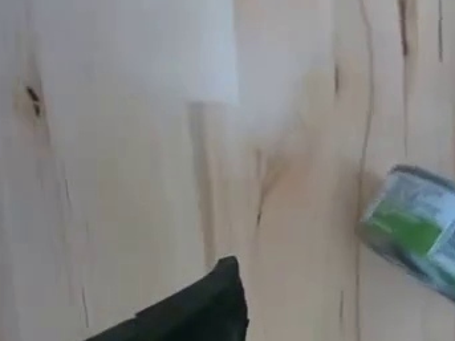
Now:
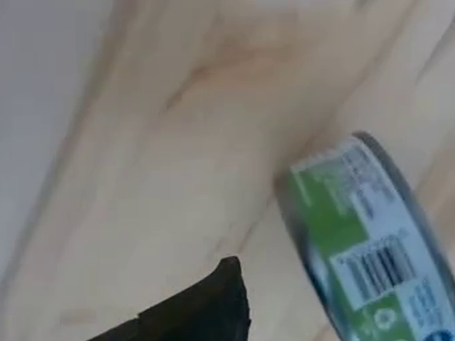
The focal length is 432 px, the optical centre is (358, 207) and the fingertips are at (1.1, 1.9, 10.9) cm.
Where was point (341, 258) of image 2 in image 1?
[434, 249]
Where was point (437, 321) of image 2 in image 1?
out of view
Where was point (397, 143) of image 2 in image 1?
[422, 158]
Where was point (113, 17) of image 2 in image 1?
[198, 189]
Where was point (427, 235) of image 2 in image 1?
out of view
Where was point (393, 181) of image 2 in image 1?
[437, 183]
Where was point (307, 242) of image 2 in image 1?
[404, 253]
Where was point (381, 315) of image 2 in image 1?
out of view
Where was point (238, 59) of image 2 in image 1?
[282, 170]
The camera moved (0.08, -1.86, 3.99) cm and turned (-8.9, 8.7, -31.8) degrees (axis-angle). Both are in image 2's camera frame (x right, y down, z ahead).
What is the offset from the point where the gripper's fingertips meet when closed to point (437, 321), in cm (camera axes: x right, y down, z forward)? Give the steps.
Same point in image 1: out of view, so can't triangulate
Estimated depth ≈ 10.7 cm
Right of the camera = (x - centre x) × depth / focal length = (437 - 358) × 10.7 / 432 = 2.0 cm
Down from the camera = (y - centre y) × depth / focal length = (321 - 207) × 10.7 / 432 = 2.8 cm
From the fingertips = (right, down, depth) - fingertips = (2.0, 2.8, 10.7) - (1.1, 1.9, 10.9) = (0.9, 0.9, -0.2) cm
Between the fingers? yes
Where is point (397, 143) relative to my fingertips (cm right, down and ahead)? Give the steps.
Same point in image 1: (422, 158)
Lens distortion: small
Without the rotation = (422, 158) rotated by (8.9, -8.7, 31.8) degrees = (394, 117)
Parallax in y = 117 - 143 = -26 px
Pixels from centre = 117 - 207 = -90 px
Depth = (focal length × move down - pixels from centre × move ahead) / parallax = (432 × (-1.86) - (-90) × 3.99) / (-26) = (-803.52 - (-359.1)) / (-26) = -444.42 / (-26) = 17.1 cm
Right of the camera = (x - centre x) × depth / focal length = (397 - 358) × 17.1 / 432 = 1.5 cm
Down from the camera = (y - centre y) × depth / focal length = (143 - 207) × 17.1 / 432 = -2.5 cm
From the fingertips = (right, down, depth) - fingertips = (1.5, -2.5, 17.1) - (1.1, 1.9, 10.9) = (0.4, -4.4, 6.2) cm
Between the fingers? no
